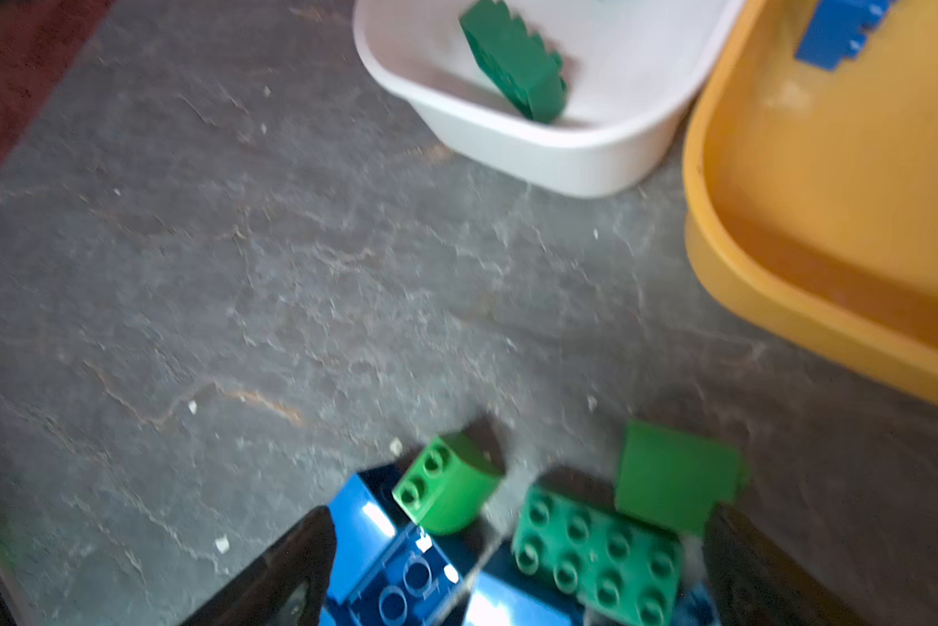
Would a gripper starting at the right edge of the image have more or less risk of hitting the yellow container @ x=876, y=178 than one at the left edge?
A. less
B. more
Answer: B.
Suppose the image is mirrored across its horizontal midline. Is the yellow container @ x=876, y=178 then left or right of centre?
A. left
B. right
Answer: B.
